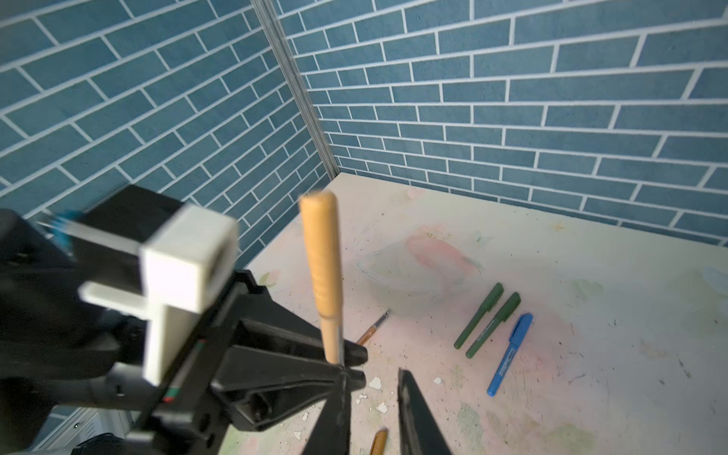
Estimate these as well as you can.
**Question:** fingertips to the blue pen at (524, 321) under 9 inches? Yes or no?
**Answer:** No.

